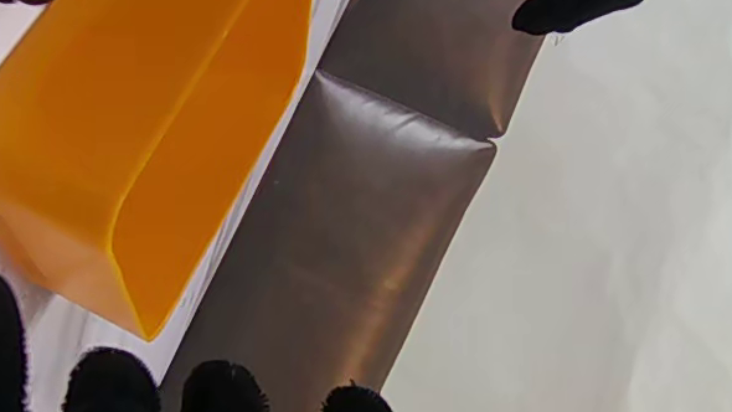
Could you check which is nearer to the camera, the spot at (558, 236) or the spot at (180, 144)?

spot at (180, 144)

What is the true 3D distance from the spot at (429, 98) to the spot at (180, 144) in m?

0.411

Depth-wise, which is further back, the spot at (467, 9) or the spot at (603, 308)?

spot at (467, 9)

